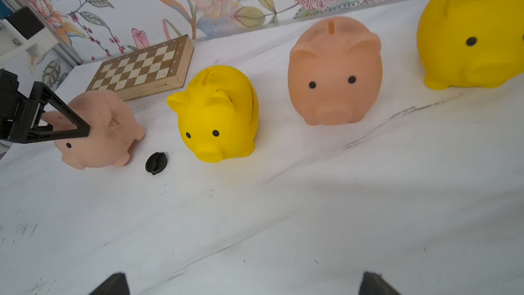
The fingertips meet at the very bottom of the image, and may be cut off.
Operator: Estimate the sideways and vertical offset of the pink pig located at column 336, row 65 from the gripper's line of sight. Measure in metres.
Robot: Adjust 0.090 meters right and 0.055 meters up.
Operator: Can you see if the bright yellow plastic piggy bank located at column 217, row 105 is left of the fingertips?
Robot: yes
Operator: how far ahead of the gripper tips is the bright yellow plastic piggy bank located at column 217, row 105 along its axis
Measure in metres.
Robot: 0.188 meters more.
